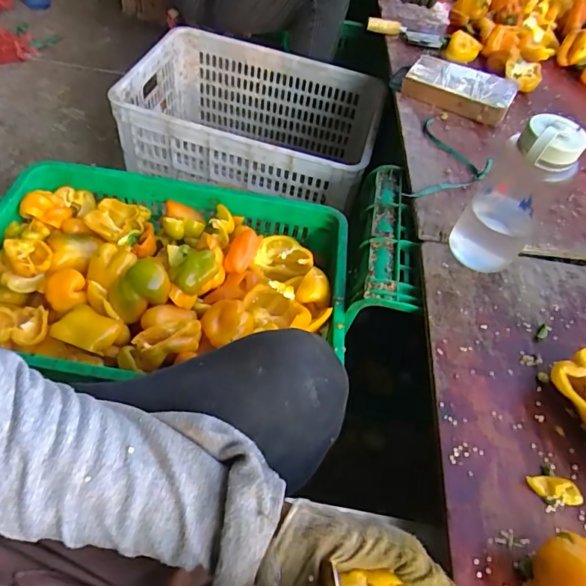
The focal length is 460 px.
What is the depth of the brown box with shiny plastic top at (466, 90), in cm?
89.2
